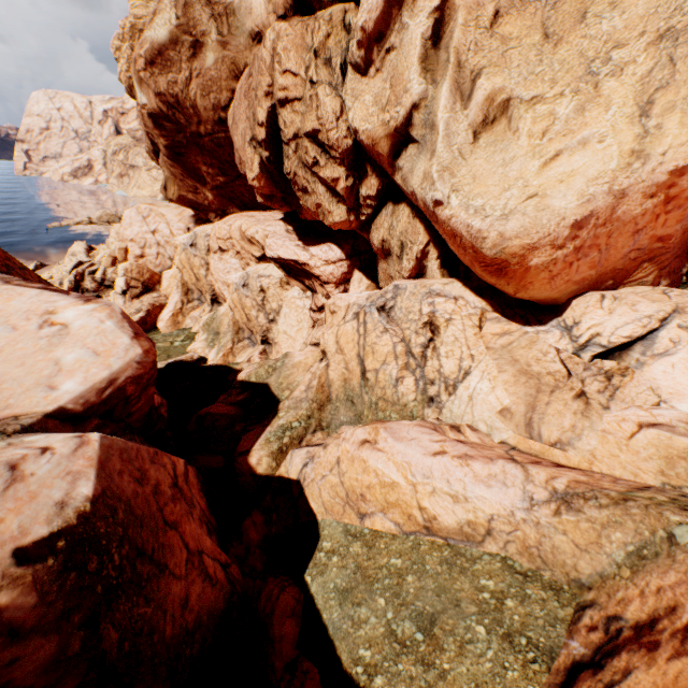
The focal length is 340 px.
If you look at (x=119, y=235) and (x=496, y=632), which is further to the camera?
(x=119, y=235)

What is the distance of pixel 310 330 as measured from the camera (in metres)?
24.8

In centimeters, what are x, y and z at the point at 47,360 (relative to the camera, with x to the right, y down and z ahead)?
(-822, 46, 955)

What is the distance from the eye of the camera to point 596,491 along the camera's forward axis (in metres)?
7.84

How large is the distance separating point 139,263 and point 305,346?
2564cm

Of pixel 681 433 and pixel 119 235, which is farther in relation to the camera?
pixel 119 235

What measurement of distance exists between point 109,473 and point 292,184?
16228 millimetres

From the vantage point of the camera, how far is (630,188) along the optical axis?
10164mm

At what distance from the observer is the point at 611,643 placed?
19.3 ft

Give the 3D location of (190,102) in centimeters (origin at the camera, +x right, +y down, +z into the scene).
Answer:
(-1058, -1667, 2377)

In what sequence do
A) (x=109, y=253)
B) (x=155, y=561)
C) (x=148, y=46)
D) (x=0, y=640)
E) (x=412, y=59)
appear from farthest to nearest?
(x=109, y=253), (x=148, y=46), (x=412, y=59), (x=155, y=561), (x=0, y=640)

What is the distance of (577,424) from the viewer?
10516mm

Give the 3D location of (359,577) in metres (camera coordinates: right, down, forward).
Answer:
(0.43, 6.40, 9.41)

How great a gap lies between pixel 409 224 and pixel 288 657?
1557 centimetres

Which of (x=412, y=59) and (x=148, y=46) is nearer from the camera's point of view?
(x=412, y=59)

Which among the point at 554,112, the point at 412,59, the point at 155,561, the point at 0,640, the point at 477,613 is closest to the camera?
the point at 0,640

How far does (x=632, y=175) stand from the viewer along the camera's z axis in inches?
401

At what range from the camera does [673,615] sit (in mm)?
5504

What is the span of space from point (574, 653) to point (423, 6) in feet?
57.8

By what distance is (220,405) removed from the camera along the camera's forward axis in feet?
59.9

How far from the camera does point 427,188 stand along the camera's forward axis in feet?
37.1

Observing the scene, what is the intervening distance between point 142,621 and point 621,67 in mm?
19408

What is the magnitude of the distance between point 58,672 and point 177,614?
2259mm
